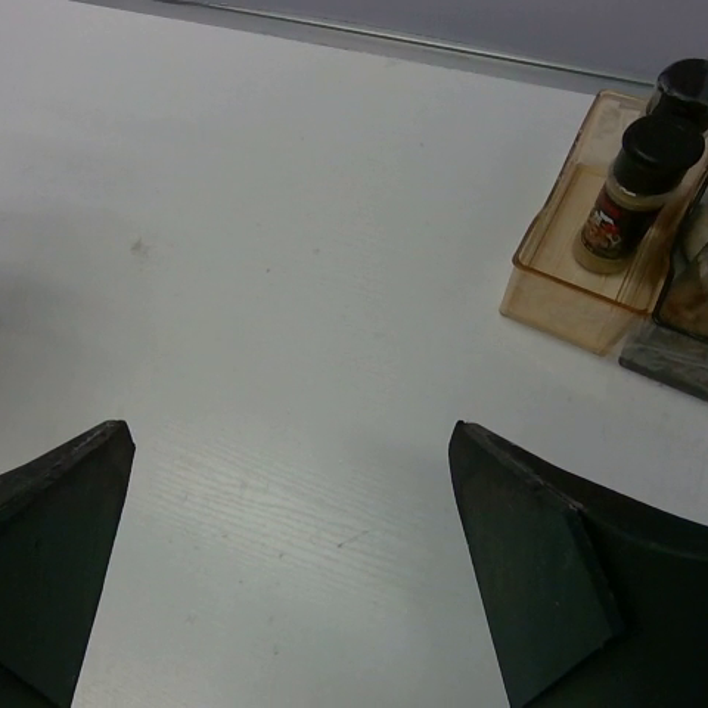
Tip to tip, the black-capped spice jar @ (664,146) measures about 10.7 centimeters.
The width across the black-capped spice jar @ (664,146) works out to 3.5 centimeters.
